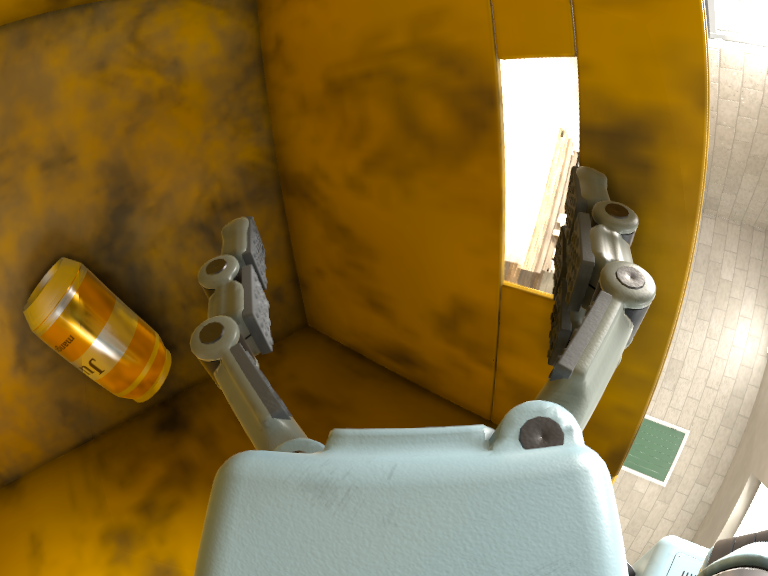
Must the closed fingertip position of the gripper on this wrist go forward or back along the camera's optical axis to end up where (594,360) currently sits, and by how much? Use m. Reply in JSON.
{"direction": "back", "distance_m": 0.077}

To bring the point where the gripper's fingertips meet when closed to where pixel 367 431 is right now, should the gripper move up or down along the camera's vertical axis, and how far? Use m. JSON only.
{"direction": "down", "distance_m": 0.049}

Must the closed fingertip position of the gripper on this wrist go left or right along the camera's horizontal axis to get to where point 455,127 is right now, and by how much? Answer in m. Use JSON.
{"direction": "right", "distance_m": 0.023}

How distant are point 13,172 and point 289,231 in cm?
21.8

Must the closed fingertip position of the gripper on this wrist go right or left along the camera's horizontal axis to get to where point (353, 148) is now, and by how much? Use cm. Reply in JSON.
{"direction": "left", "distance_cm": 2.8}

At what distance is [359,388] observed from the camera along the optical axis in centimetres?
26.7

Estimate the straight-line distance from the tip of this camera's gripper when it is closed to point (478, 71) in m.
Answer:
0.075

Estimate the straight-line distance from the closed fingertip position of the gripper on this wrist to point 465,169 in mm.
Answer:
50

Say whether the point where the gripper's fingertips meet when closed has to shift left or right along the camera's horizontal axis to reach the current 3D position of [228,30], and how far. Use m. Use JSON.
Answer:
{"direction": "left", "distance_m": 0.123}

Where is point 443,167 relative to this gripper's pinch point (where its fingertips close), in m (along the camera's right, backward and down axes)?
(0.019, -0.037, -0.034)

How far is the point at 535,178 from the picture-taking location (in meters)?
2.632

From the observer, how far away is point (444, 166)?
0.180 meters

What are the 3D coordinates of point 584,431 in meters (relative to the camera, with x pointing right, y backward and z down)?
(0.104, -0.174, 0.075)

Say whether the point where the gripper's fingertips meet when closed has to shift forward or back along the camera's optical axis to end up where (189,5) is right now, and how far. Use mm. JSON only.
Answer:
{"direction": "forward", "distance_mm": 53}

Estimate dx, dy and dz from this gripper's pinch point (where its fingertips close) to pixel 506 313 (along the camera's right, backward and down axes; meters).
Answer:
(0.051, -0.043, 0.037)

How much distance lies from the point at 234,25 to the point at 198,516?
0.324 m

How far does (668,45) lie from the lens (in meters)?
0.088

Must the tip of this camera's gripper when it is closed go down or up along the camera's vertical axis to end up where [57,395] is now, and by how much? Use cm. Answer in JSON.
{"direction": "down", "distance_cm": 10.1}

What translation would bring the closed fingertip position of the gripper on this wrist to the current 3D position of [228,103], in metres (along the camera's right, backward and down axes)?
(-0.122, -0.101, -0.109)

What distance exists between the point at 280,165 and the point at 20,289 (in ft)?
0.696
